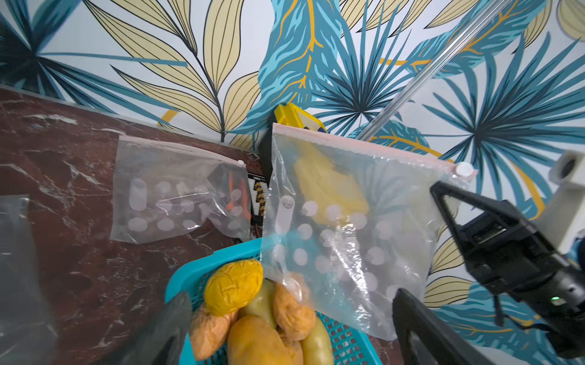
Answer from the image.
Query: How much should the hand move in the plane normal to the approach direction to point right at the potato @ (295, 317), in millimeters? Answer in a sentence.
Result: The sideways and vertical offset from the gripper's axis to the potato @ (295, 317) is 5 mm to the right and 198 mm down.
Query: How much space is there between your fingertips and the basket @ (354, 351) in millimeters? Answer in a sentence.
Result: The straight-line distance between the gripper tips and the basket is 333 mm.
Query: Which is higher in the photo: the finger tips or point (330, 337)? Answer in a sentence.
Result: The finger tips are higher in the photo.
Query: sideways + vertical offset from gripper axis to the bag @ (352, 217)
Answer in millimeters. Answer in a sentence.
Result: The in-plane displacement from the gripper axis to the bag @ (352, 217) amounts to 82 mm to the right and 79 mm down.
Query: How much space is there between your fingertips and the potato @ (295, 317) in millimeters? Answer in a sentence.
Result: The straight-line distance between the gripper tips and the potato @ (295, 317) is 227 mm.
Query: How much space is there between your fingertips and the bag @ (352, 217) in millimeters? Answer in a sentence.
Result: The straight-line distance between the gripper tips and the bag @ (352, 217) is 201 mm.
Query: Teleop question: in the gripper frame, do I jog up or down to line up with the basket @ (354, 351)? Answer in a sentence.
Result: In the gripper frame, pointing straight at the basket @ (354, 351) requires the gripper to move down.
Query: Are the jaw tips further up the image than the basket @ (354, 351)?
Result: Yes.
